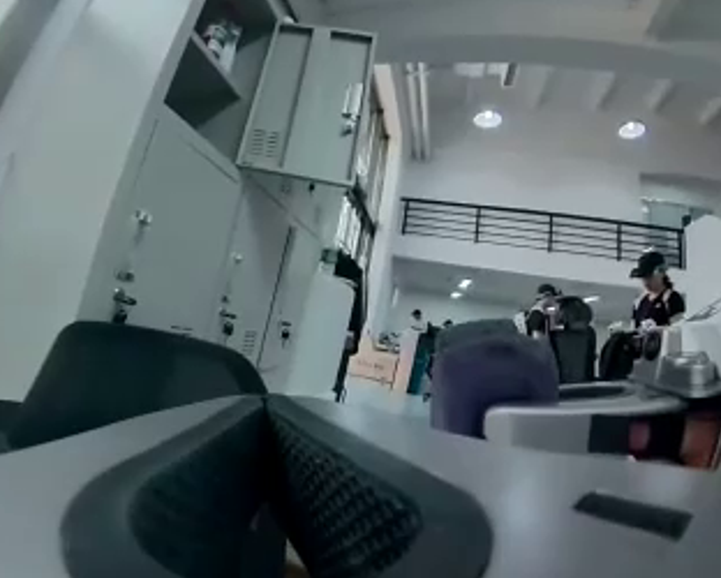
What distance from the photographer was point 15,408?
11.62 inches

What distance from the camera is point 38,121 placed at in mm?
475

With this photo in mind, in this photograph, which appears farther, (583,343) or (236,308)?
(583,343)

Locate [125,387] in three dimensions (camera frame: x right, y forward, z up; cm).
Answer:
(-29.0, 38.5, -13.9)

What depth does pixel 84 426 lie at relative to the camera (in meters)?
0.331

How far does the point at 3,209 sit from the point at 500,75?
21.337ft

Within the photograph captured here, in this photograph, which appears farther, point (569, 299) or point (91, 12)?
point (569, 299)

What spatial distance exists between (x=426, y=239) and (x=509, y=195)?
63.79 inches

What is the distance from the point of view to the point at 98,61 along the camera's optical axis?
455 millimetres

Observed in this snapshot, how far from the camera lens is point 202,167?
568 mm

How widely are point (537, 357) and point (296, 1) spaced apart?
6.966 feet

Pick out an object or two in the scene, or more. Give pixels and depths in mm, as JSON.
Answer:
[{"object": "cloth", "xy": [488, 378], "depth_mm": 208}, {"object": "chair", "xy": [114, 368], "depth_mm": 376}]

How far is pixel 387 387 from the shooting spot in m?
5.349

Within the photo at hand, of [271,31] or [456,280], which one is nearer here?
[271,31]

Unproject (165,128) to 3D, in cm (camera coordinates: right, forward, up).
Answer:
(-30.1, 45.4, 25.2)

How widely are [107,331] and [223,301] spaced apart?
351mm

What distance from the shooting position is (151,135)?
433 millimetres

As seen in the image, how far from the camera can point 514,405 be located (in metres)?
0.198
